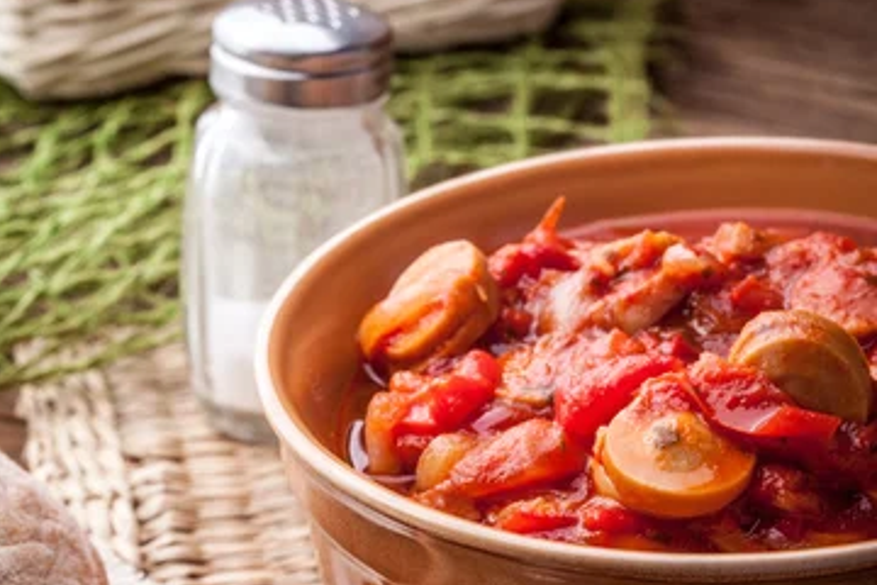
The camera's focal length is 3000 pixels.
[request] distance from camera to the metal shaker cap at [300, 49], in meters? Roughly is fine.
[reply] about 0.62 meters
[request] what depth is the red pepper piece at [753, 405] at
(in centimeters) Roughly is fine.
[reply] about 50 centimeters
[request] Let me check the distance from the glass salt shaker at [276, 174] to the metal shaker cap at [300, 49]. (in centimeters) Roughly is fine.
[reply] about 4 centimeters
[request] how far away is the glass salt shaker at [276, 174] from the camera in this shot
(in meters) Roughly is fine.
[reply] about 0.65 meters
